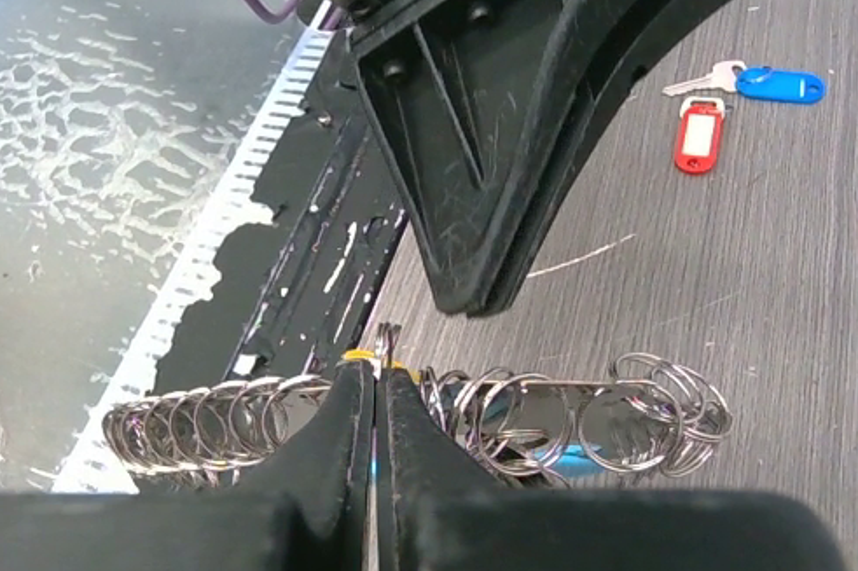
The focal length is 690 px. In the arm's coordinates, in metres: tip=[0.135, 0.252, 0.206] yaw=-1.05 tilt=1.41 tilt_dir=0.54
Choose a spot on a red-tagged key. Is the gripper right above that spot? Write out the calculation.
Red-tagged key: pixel (696, 135)
Going straight down, the gripper lands at: (434, 554)
Error right in the image ≈ 0.163 m
Error up in the image ≈ 0.227 m
Image right, in the arm's axes = (cos(yaw), sin(yaw)) = (cos(-1.05), sin(-1.05)) = (0.498, -0.867)
Image up, in the arm's axes = (-sin(yaw), cos(yaw)) = (0.867, 0.498)
Move = error right × image right + error up × image up = 0.163 × (0.498, -0.867) + 0.227 × (0.867, 0.498) = (0.278, -0.028) m
Goal = tip + move = (0.135, 0.252) + (0.278, -0.028) = (0.413, 0.224) m
Length of the move = √(0.278² + (-0.028)²) = 0.279 m
Lined up (within 0.02 m)? 0.279 ≥ 0.02, so no
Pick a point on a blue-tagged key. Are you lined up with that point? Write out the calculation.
Blue-tagged key: pixel (780, 84)
Going straight down, the gripper lands at: (434, 554)
Error right in the image ≈ 0.220 m
Error up in the image ≈ 0.260 m
Image right, in the arm's axes = (cos(yaw), sin(yaw)) = (cos(-1.05), sin(-1.05)) = (0.498, -0.867)
Image up, in the arm's axes = (-sin(yaw), cos(yaw)) = (0.867, 0.498)
Move = error right × image right + error up × image up = 0.220 × (0.498, -0.867) + 0.260 × (0.867, 0.498) = (0.335, -0.061) m
Goal = tip + move = (0.135, 0.252) + (0.335, -0.061) = (0.470, 0.191) m
Length of the move = √(0.335² + (-0.061)²) = 0.341 m
Lined up (within 0.02 m)? 0.341 ≥ 0.02, so no
